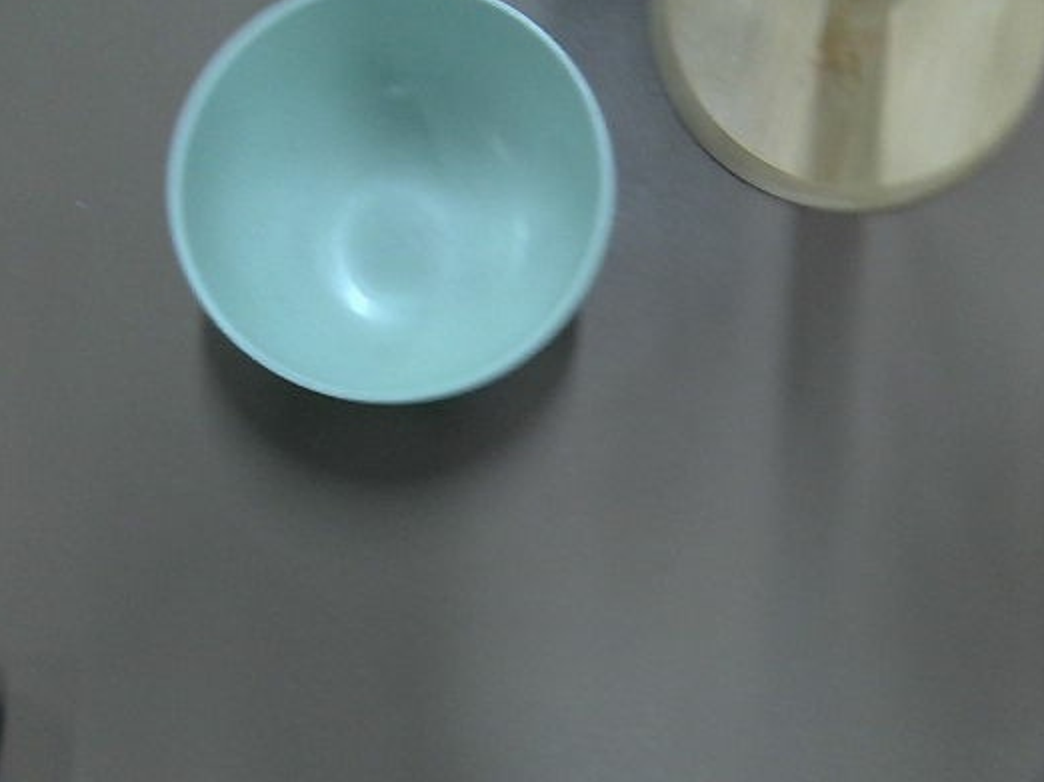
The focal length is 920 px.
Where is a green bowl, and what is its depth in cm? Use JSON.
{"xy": [391, 175], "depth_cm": 32.8}
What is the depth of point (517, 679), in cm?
32.9
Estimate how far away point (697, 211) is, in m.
0.340
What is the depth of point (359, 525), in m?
0.330
